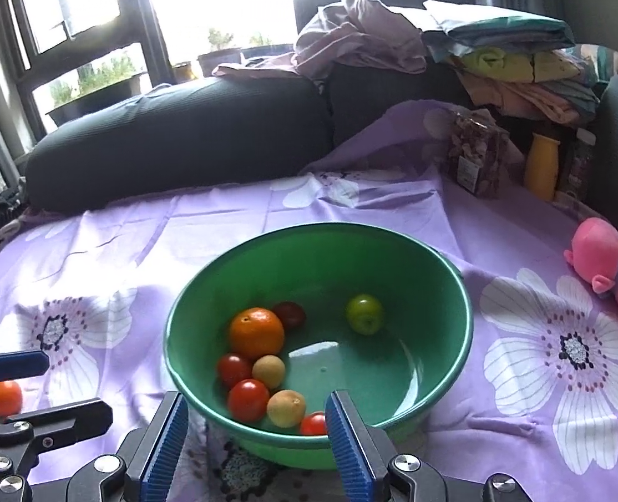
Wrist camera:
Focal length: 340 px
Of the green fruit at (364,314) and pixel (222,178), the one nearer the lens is the green fruit at (364,314).
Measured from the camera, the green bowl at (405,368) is 24.7 centimetres away.
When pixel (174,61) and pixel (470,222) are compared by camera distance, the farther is pixel (174,61).
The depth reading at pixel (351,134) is 61.4 centimetres.
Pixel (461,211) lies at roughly 46.9 centimetres from the camera.
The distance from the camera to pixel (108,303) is 31.6 centimetres.
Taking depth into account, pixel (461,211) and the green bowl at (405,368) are 30.7 centimetres apart.
